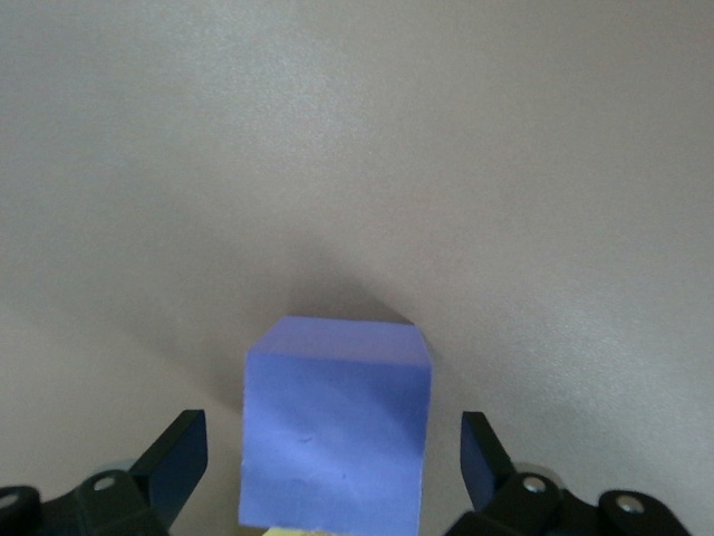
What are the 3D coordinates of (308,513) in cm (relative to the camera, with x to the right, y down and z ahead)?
(-1.7, 7.9, 14.2)

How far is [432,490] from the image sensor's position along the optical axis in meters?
0.20

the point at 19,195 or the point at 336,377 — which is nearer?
the point at 336,377

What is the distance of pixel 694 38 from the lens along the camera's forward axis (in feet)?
0.58

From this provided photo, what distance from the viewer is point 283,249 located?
0.19 metres

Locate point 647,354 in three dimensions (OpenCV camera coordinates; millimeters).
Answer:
(130, 37, 194)

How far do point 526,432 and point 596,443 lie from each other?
0.03 m

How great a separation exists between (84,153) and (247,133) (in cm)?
7.4

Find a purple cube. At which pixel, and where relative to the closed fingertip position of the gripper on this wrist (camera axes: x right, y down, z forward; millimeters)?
(336, 441), offset (3, -8, -25)

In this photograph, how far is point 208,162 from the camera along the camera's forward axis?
18.9 cm

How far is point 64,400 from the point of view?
0.20 meters

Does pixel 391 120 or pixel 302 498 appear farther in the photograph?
pixel 391 120

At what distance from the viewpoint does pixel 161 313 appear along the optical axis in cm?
19.7

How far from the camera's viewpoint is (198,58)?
0.602ft

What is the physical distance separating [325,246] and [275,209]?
0.03 m

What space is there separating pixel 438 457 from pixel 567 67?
0.18m

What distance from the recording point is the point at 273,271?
194 millimetres
